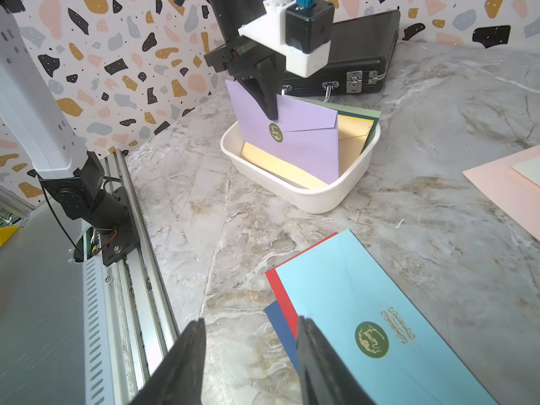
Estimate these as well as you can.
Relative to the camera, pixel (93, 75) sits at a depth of 0.553 m.
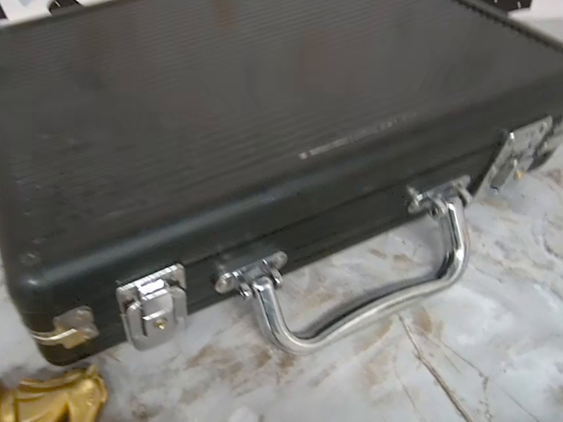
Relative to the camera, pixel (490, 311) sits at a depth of 0.234 m.
